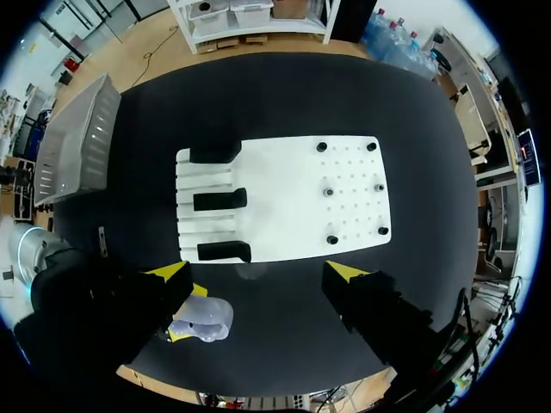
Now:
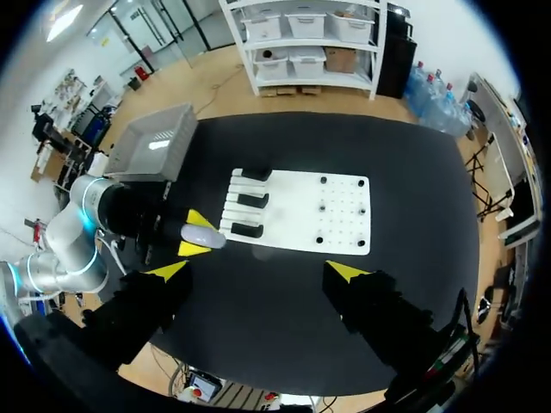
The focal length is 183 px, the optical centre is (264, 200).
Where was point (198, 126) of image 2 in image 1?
[121, 101]
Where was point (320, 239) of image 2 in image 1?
[333, 238]
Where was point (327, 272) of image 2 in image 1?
on the gripper
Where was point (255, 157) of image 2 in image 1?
[207, 126]
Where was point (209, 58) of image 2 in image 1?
[140, 28]
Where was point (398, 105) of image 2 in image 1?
[355, 49]
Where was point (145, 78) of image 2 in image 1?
[75, 69]
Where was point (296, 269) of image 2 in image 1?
[306, 283]
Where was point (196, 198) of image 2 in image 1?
[138, 207]
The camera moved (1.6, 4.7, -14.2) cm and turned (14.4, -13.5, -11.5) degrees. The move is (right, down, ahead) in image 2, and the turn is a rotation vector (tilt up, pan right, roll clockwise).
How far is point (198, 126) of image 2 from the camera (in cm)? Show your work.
In image 1: (121, 101)
Lens distortion: too large to triangulate
Depth by eye ≈ 50.2 cm
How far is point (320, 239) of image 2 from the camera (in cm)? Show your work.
In image 1: (333, 238)
Lens distortion: small
Corrected for the turn = (333, 238) rotated by (-14.4, 13.5, 11.5) degrees = (382, 321)
Disparity in y = 321 - 239 = 82 px
Pixels from centre = 321 - 200 = 121 px
Depth = (focal length · move down - pixels from centre · move ahead) / disparity = (183 · 4.7 - 121 · (-14.2)) / 82 = (860.1 - (-1718.2)) / 82 = 2578.3 / 82 = 31.4 cm
